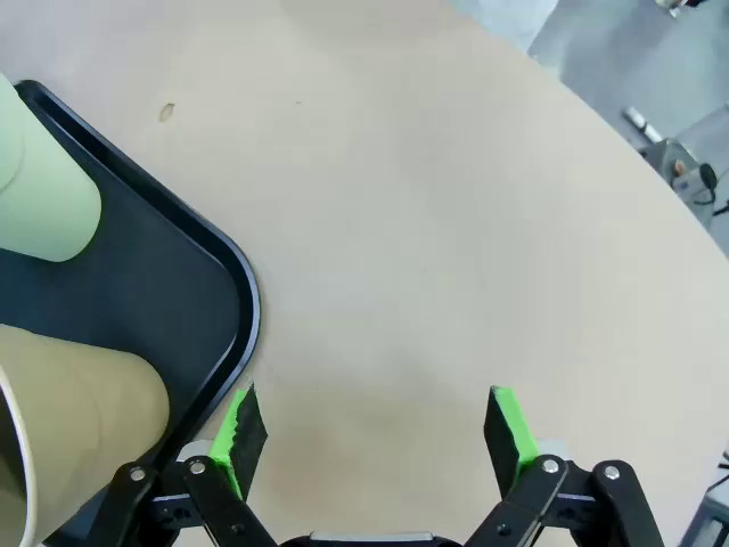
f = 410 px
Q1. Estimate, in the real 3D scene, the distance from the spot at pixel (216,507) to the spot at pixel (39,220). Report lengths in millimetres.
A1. Approximately 189 millimetres.

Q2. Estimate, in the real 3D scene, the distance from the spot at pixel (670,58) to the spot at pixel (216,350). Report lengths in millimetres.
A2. Approximately 2630 millimetres.

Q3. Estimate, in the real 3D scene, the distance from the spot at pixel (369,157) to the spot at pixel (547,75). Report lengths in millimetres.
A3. Approximately 189 millimetres.

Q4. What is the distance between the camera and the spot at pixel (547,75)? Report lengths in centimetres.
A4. That's 30.7 centimetres.

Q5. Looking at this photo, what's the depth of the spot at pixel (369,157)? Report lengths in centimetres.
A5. The camera is 26.9 centimetres from the spot at pixel (369,157).

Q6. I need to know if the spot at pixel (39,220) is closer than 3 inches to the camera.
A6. No.

